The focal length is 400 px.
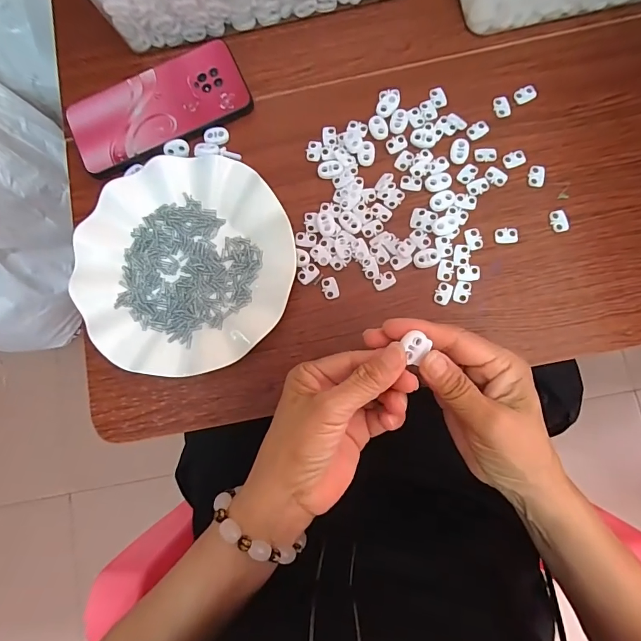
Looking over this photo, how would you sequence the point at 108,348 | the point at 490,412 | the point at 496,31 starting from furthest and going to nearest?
the point at 496,31 > the point at 108,348 > the point at 490,412

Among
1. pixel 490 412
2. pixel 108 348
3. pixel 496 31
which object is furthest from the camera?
pixel 496 31

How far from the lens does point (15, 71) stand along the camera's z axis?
628 millimetres

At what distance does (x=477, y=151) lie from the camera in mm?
352

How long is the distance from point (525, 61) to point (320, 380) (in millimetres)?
345

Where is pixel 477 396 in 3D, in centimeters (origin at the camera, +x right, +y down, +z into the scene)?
(9.6, 4.6, 24.4)

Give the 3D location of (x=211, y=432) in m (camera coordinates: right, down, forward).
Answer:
(-0.123, 0.127, 0.453)

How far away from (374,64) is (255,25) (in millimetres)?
123

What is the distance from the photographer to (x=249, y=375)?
1.106 ft

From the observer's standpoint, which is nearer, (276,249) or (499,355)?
(499,355)

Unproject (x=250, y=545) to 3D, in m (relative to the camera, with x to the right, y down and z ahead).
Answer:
(-0.041, 0.132, 0.235)

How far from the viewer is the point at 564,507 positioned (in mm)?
249

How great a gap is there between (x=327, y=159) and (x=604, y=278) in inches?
10.10

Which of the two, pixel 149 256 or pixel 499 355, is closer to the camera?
pixel 499 355

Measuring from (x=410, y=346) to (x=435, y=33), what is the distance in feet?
1.01

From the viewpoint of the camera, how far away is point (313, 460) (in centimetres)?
23.0

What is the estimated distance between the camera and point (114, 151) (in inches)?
14.35

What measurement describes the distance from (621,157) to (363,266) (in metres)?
0.24

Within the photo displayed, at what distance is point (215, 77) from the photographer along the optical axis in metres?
0.37

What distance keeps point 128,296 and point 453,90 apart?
1.125 feet

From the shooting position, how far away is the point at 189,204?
1.176ft

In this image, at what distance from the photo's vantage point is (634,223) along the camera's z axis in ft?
1.11
